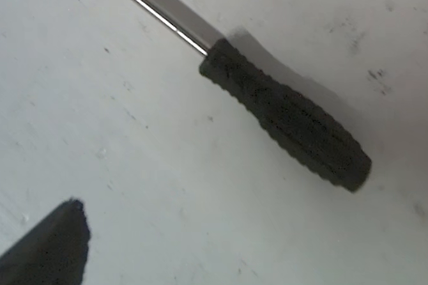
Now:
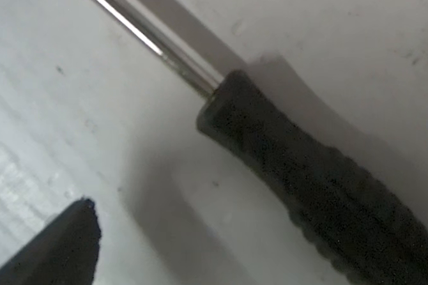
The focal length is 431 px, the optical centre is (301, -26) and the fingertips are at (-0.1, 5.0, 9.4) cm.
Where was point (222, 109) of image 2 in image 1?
[215, 56]
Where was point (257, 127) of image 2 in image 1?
[237, 67]
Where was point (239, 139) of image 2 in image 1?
[226, 73]
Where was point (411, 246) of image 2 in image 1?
[336, 134]
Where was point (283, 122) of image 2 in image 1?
[252, 67]
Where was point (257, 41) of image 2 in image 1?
[232, 24]
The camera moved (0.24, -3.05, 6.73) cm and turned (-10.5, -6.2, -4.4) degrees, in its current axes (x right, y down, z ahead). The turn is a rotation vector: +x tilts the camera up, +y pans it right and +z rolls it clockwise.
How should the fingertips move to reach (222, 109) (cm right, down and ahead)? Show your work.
In image 1: (215, 56)
Lens distortion: small
With the camera's turn undone = (215, 56) rotated by (10.5, 6.2, 4.4) degrees = (261, -29)
Parallax in y = -29 − 109 = -138 px
Pixels from centre = -29 − (-26) = -3 px
Depth = (focal length × move down − pixels from centre × move ahead) / parallax = (431 × (-3.05) − (-3) × 6.73) / (-138) = (-1314.55 − (-20.19)) / (-138) = -1294.36 / (-138) = 9.4 cm
Right of the camera = (x − centre x) × depth / focal length = (222 − 301) × 9.4 / 431 = -1.7 cm
Down from the camera = (y − centre y) × depth / focal length = (109 − (-26)) × 9.4 / 431 = 2.9 cm
Offset = (right, down, depth) − fingertips = (-1.7, 2.9, 9.4) − (-0.1, 5.0, 9.4) = (-1.6, -2.1, 0.0) cm
If I closed now, would that point be between the fingertips? no
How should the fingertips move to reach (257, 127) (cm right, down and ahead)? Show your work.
In image 1: (237, 67)
Lens distortion: small
With the camera's turn undone = (237, 67) rotated by (10.5, 6.2, 4.4) degrees = (281, -17)
Parallax in y = -17 − 127 = -144 px
Pixels from centre = -17 − (-26) = 9 px
Depth = (focal length × move down − pixels from centre × move ahead) / parallax = (431 × (-3.05) − 9 × 6.73) / (-144) = (-1314.55 − 60.57) / (-144) = -1375.12 / (-144) = 9.5 cm
Right of the camera ≈ -1.0 cm
Down from the camera ≈ 3.2 cm
Offset = (right, down, depth) − fingertips = (-1.0, 3.2, 9.5) − (-0.1, 5.0, 9.4) = (-0.9, -1.8, 0.1) cm
If I closed now, would that point be between the fingertips? maybe
